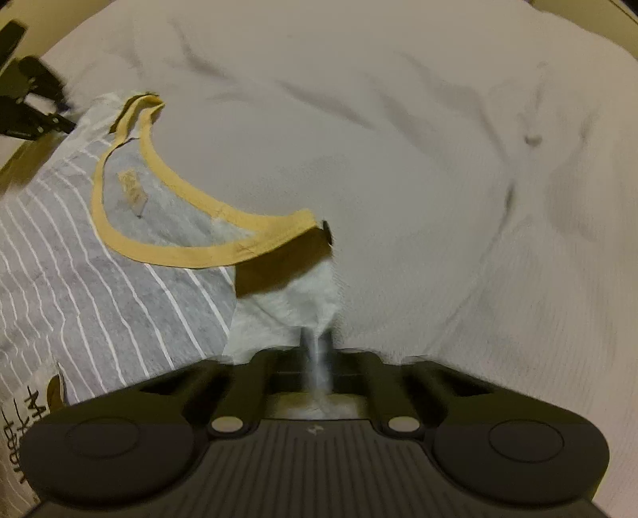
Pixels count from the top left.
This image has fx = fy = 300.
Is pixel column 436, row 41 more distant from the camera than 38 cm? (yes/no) no
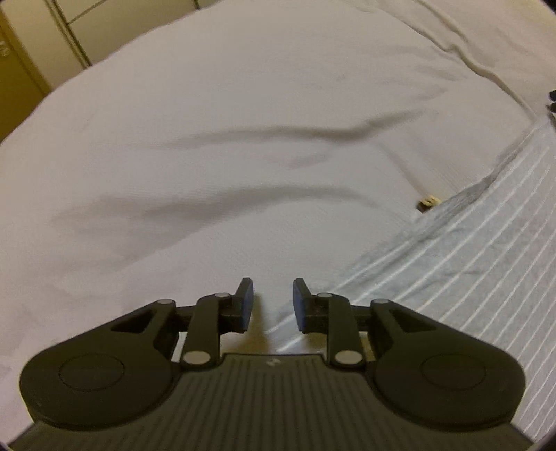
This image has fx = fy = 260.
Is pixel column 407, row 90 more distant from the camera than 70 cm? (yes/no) no
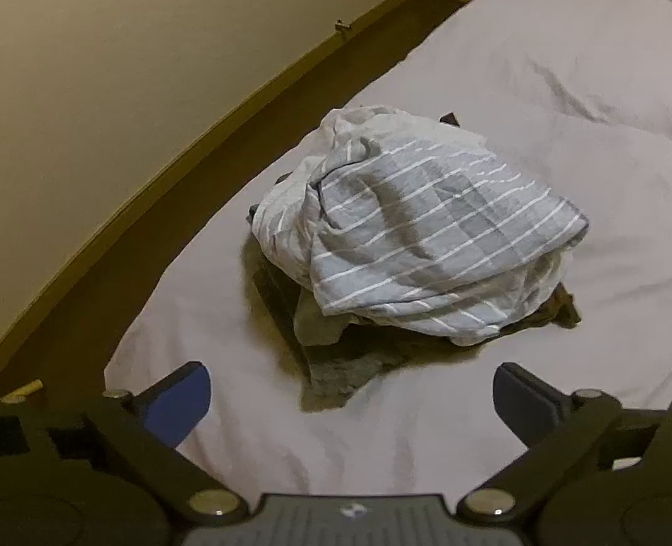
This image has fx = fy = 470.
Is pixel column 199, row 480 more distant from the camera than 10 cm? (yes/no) no
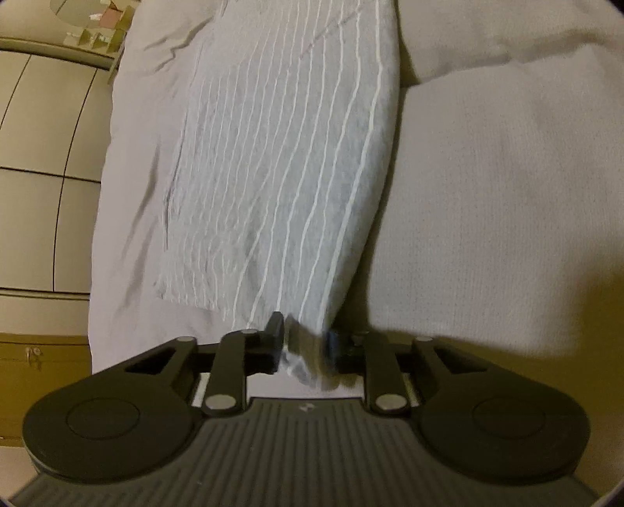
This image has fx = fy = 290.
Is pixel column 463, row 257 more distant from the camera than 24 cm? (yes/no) no
